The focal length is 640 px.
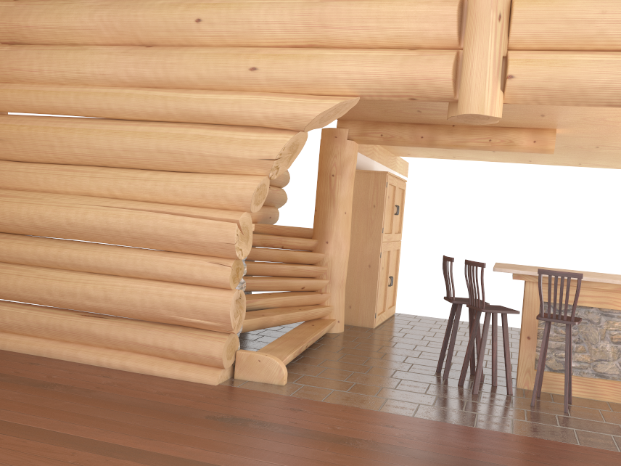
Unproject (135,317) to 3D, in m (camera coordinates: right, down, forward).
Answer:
(-1.72, 0.83, 6.40)

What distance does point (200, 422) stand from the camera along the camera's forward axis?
16.3 ft

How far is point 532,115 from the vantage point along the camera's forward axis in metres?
7.51

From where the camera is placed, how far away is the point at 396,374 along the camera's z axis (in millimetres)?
6996

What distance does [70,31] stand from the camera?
659 cm

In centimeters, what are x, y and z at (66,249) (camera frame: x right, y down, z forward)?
(-247, 16, 657)

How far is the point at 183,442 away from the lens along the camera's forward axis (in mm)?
4541

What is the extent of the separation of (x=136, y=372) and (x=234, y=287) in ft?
4.14

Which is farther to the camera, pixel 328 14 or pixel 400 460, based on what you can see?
pixel 328 14

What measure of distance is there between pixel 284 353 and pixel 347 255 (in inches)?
114

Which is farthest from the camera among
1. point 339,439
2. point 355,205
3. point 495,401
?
point 355,205

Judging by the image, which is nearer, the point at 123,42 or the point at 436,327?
the point at 123,42

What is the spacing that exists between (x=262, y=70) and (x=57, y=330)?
333cm

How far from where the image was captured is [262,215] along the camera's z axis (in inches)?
384

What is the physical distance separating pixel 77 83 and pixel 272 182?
4.04 metres

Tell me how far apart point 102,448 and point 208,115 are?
10.4ft

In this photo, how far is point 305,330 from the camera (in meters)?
8.10

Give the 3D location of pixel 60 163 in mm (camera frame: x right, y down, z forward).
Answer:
(-2637, -733, 6844)

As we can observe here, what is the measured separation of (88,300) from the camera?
21.2ft

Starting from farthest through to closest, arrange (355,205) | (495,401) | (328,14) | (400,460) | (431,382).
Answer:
(355,205)
(431,382)
(495,401)
(328,14)
(400,460)

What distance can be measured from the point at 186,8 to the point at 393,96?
2.20 meters

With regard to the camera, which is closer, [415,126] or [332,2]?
[332,2]

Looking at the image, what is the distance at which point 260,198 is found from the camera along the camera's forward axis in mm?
6202
